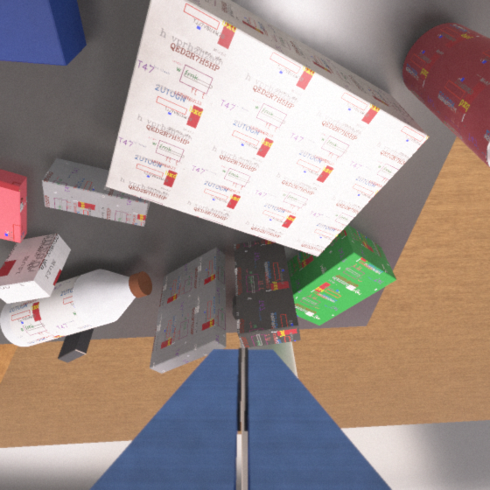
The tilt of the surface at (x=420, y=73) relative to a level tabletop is 90°.
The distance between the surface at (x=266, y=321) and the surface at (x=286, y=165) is 158 mm.
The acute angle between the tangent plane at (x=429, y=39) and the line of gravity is 0°.
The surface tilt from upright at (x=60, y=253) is 0°.
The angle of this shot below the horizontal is 45°.
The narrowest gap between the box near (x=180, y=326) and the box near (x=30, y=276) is 118 mm.
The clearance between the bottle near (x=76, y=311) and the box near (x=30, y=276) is 26 mm.
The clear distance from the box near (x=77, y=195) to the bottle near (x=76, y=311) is 85 mm.
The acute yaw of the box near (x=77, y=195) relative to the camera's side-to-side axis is 19°.
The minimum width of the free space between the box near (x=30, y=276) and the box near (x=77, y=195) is 74 mm.
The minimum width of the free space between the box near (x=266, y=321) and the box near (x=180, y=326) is 15 mm.
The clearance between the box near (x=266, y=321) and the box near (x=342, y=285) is 16 mm.
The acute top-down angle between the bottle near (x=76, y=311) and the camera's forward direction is 71°.
